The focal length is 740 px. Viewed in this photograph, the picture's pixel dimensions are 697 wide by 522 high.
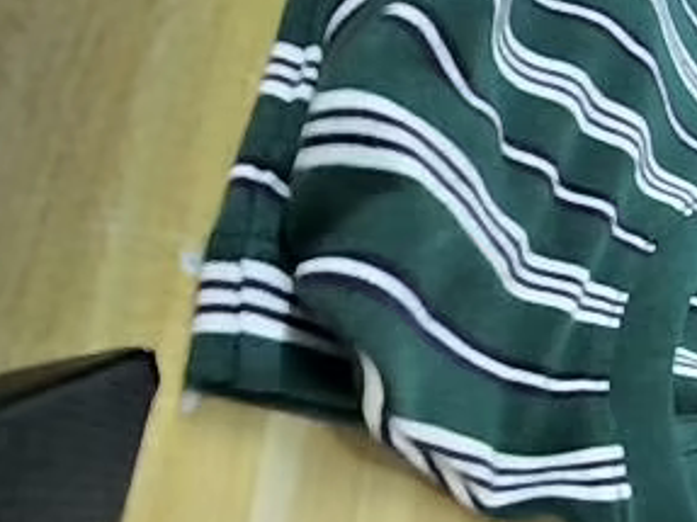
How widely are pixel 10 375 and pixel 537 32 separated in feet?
0.46

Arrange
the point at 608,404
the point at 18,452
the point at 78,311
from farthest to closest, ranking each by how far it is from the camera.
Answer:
the point at 608,404, the point at 78,311, the point at 18,452

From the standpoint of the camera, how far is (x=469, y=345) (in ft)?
0.47

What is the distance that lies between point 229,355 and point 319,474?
2.8 cm

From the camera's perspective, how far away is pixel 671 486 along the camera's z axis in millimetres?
167

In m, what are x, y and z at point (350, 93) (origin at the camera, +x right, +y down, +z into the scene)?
(0.001, -0.030, 0.135)

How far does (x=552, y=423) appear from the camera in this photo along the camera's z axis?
6.09 inches

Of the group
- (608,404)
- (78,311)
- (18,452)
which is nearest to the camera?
(18,452)

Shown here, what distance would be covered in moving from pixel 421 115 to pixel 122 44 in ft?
0.18

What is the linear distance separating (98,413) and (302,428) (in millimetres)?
57

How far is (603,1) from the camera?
7.45 inches

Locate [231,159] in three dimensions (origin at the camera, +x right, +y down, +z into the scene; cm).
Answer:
(-2.1, -1.9, 13.9)

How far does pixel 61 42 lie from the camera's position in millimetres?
126

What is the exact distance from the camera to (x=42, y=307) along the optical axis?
0.12 meters

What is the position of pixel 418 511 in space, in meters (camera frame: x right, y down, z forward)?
(0.014, 0.051, 0.146)

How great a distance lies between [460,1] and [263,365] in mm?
80

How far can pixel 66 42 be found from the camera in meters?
0.13

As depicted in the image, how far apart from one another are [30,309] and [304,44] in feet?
0.23

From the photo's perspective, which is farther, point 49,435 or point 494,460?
point 494,460

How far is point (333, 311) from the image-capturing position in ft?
0.43

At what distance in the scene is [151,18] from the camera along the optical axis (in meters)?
0.14

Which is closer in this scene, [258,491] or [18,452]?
[18,452]

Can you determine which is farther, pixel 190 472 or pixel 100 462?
pixel 190 472
